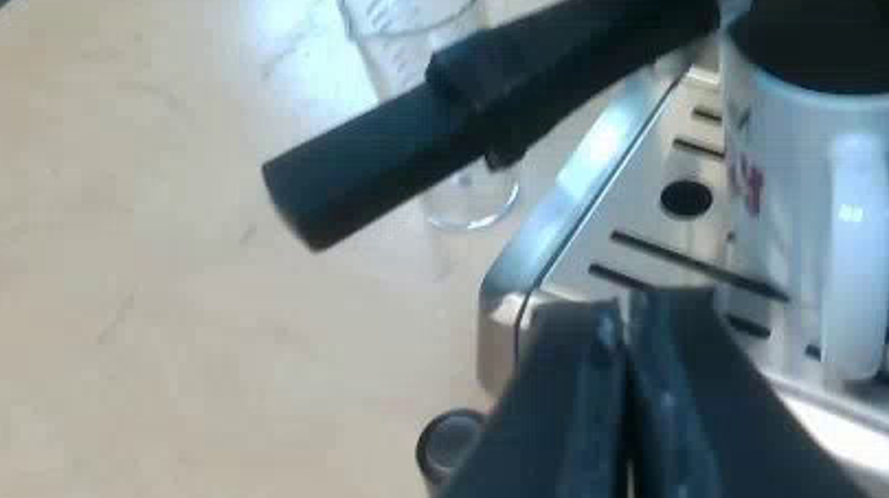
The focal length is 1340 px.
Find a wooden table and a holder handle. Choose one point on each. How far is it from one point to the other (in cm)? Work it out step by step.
Wooden table: at (150, 196), depth ≈ 57.9 cm
Holder handle: at (484, 86), depth ≈ 31.4 cm
Difference in the image plane ≈ 17.4 cm
Depth difference = 57.9 − 31.4 = 26.5 cm
Total distance = √(difference in the image plane² + depth difference²) = √(17.4² + 26.5²) = 31.7 cm
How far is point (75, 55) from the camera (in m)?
0.652
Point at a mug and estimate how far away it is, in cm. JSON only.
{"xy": [852, 172], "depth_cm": 36.3}
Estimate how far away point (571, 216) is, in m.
0.473
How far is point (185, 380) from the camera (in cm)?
50.7
